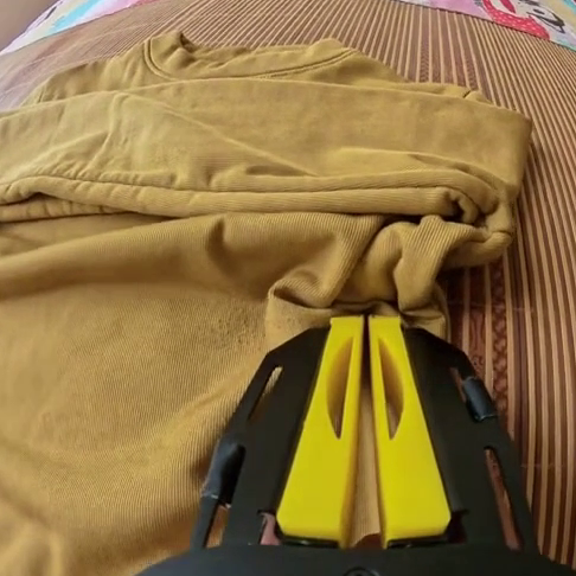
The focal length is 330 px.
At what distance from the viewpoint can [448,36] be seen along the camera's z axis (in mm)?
340

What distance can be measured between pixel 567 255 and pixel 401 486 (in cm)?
20.2

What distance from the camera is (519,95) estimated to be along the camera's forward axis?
266 millimetres

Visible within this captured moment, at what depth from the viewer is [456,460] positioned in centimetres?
6.1

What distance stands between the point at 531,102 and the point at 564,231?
19.0 cm

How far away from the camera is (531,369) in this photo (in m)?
0.136

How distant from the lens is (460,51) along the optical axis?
12.41 inches

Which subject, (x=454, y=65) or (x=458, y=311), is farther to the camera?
(x=454, y=65)

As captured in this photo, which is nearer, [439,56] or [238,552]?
[238,552]

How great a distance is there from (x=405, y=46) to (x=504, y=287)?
0.325m

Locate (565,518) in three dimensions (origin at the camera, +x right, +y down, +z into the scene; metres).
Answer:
(0.130, 0.110, 0.096)

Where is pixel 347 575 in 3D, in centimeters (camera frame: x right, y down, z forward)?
(0.7, 4.5, 4.0)

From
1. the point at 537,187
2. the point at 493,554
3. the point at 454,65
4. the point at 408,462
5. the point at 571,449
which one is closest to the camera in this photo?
the point at 493,554

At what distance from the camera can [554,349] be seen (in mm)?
139

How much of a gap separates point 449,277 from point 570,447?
114 millimetres

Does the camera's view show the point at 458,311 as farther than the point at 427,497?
Yes

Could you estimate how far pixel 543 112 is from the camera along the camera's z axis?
249mm

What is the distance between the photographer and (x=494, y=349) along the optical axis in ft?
0.477

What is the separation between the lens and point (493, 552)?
3.6 centimetres

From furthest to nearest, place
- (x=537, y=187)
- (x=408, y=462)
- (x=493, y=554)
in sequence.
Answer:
(x=537, y=187) → (x=408, y=462) → (x=493, y=554)

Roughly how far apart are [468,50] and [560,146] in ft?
0.649

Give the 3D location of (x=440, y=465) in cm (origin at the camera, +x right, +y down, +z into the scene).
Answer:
(3.3, 3.9, 6.1)

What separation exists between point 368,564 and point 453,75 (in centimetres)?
39.6
